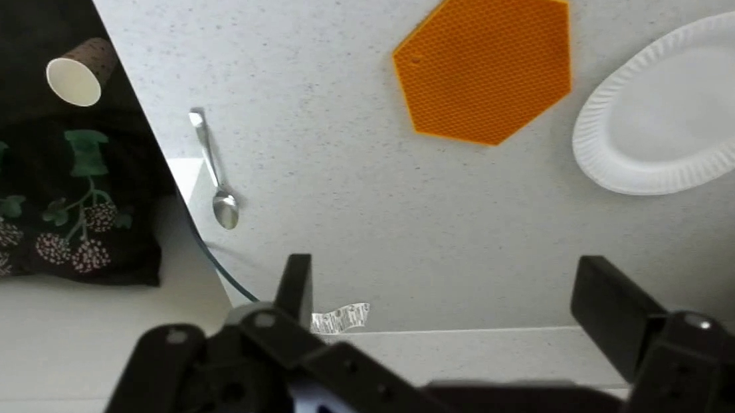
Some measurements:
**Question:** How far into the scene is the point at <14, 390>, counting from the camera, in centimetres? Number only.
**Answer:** 82.1

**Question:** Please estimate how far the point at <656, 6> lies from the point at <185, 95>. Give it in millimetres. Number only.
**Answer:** 469

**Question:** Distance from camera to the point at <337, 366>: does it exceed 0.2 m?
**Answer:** Nope.

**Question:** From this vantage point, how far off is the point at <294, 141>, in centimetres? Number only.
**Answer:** 56.4

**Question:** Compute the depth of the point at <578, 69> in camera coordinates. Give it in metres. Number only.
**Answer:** 0.507

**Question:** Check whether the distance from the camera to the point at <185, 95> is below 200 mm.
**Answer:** Nope.

